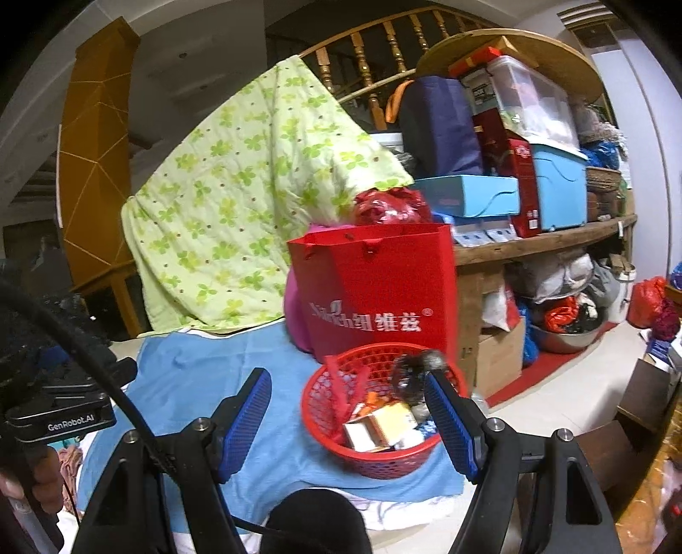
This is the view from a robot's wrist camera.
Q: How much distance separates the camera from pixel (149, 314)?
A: 115.6 centimeters
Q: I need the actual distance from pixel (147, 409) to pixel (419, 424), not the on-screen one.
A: 73.7 centimeters
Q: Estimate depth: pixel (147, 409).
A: 55.5 centimeters
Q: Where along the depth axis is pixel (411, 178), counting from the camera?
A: 71.2 centimeters
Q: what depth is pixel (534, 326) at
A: 99.4 centimeters
